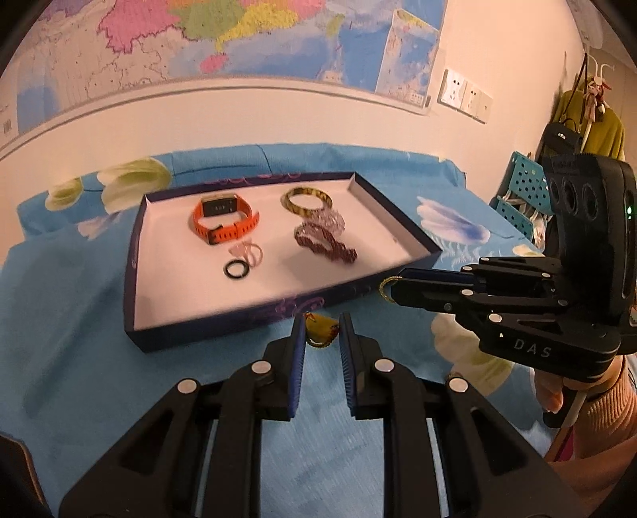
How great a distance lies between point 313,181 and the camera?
33.5cm

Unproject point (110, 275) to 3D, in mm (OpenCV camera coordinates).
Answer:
(-204, 19, 172)

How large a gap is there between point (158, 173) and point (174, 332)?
0.262 meters

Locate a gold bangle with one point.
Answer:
[307, 199]

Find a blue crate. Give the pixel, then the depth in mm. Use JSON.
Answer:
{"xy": [522, 187], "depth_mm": 713}

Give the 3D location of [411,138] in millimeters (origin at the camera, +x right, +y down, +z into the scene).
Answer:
(201, -262, 471)

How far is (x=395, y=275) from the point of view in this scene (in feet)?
0.725

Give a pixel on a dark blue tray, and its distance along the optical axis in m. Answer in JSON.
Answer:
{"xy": [135, 255], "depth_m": 0.174}

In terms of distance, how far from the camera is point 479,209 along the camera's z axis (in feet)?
1.458

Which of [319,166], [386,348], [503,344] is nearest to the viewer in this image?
[503,344]

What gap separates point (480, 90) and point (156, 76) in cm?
70.9

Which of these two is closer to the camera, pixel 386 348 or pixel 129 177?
pixel 386 348

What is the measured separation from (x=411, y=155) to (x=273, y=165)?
0.312 m

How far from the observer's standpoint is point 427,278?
0.148 m

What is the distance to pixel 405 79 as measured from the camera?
363 millimetres

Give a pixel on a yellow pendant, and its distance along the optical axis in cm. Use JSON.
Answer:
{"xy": [321, 330], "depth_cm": 12.0}

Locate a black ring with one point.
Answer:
[236, 270]

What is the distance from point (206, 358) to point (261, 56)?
371 mm

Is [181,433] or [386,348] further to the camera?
[386,348]

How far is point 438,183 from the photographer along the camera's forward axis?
1.636 feet

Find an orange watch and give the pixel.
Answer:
(223, 219)

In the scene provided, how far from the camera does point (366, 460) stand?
0.116 metres

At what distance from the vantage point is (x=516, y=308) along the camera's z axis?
0.095 metres
